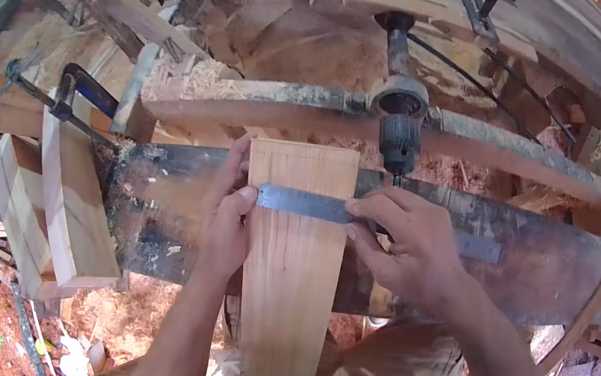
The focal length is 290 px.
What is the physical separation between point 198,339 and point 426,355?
0.41 m

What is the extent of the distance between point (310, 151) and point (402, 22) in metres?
0.40

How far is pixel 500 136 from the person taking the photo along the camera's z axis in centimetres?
45.5

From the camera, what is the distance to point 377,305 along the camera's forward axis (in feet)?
1.24

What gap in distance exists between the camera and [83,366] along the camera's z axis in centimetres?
95.6

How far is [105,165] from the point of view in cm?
46.3

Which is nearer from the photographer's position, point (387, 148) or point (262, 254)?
point (262, 254)

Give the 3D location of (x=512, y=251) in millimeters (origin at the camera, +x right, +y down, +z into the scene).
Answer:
(385, 95, 407)

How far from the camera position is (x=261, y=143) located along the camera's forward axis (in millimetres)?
301

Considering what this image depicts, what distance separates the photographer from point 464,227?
1.373ft

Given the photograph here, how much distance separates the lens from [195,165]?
0.46m

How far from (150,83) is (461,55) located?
1.64 m

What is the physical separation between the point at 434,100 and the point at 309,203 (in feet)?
3.48

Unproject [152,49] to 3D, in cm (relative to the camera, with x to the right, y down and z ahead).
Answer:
(-30.1, -30.7, 50.2)

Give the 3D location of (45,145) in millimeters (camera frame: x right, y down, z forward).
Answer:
(-439, -98, 354)

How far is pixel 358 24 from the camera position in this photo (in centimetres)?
82.6

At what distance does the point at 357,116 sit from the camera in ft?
1.60

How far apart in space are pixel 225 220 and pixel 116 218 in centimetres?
28.6

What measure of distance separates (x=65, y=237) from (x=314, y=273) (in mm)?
352
